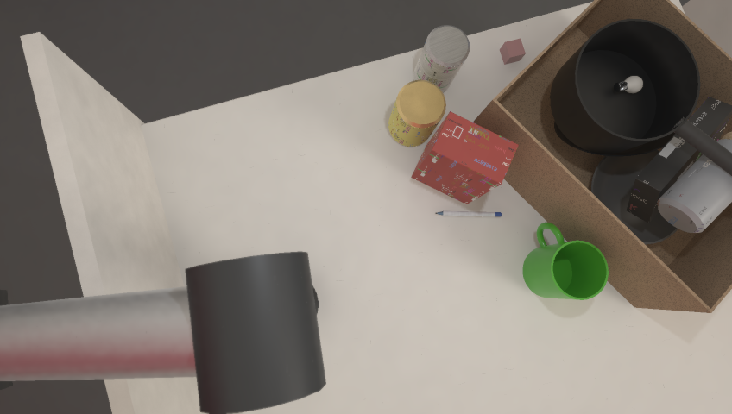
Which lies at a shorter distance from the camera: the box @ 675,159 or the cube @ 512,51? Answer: box
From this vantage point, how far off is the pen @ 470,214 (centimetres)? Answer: 82.7
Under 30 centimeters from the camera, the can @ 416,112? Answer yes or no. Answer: no
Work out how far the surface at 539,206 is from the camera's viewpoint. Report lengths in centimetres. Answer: 82.0
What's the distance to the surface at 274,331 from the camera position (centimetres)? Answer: 29.9
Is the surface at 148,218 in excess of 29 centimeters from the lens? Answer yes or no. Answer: yes
